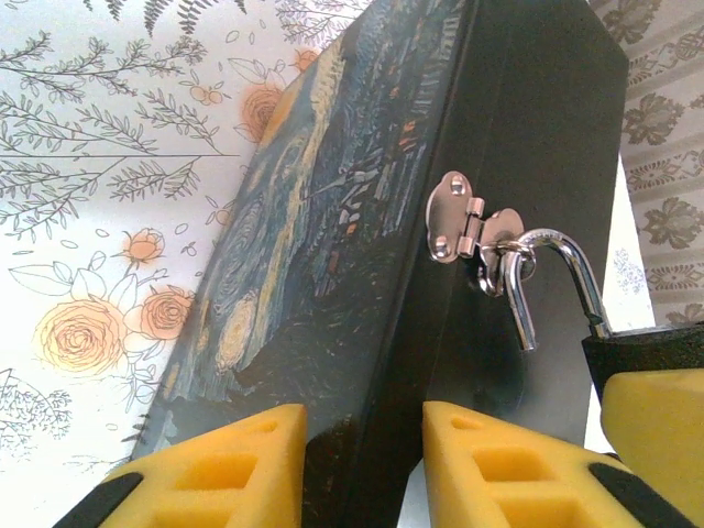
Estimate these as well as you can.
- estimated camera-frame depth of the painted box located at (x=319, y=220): 137 mm
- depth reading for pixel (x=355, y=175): 127 mm
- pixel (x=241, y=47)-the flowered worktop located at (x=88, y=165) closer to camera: the flowered worktop located at (x=88, y=165)
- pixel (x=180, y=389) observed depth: 191 mm
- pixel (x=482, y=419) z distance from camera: 79 mm
